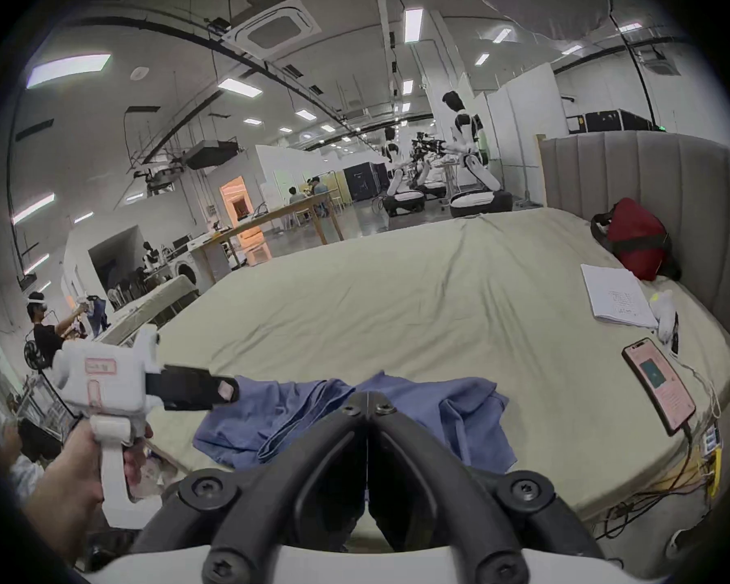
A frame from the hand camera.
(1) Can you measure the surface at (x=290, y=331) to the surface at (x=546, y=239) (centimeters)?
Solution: 80 centimeters
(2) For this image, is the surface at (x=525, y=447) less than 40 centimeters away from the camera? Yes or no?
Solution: yes
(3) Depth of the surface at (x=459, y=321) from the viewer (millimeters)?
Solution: 395 millimeters
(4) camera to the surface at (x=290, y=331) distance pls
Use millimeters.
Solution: 525 millimeters
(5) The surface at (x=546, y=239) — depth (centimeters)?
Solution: 58 centimeters
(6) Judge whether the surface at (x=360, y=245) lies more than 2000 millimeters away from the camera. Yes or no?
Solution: no
